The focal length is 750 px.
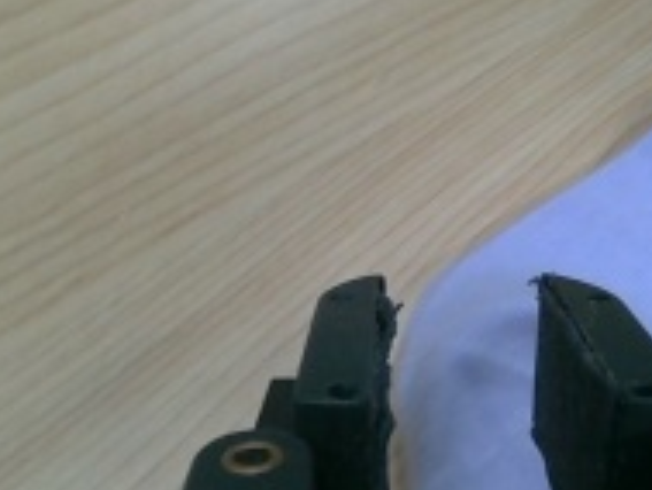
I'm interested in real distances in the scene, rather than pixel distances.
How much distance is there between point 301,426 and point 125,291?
9.0 cm

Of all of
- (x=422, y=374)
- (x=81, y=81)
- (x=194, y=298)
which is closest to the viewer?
(x=422, y=374)

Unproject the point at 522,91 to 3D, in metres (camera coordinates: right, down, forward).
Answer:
(0.049, -0.038, 0.185)

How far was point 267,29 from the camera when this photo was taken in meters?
0.193

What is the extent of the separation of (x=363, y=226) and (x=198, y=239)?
36 mm

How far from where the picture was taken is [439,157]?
0.175 metres

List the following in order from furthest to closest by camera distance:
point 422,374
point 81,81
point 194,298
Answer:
point 81,81 > point 194,298 > point 422,374

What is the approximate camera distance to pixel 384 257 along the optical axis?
16.1cm

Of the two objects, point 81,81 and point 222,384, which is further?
point 81,81

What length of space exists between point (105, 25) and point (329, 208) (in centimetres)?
7.6

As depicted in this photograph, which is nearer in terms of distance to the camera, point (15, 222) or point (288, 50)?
point (15, 222)

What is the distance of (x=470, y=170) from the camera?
0.568 feet

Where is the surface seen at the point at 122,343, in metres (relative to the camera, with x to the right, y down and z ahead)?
(-0.040, 0.020, 0.151)

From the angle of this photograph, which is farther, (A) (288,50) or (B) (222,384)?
(A) (288,50)

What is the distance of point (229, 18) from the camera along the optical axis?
0.639 ft

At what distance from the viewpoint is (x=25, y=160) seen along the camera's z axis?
6.76 inches

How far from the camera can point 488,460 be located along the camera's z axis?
0.123m

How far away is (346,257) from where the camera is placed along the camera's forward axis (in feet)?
0.529

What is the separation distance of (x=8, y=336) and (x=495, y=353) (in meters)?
0.095

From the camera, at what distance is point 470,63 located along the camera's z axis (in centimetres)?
18.9

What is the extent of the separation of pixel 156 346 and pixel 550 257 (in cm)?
8.5

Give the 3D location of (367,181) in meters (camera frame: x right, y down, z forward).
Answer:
(0.010, -0.014, 0.171)

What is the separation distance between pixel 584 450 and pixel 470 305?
70 millimetres
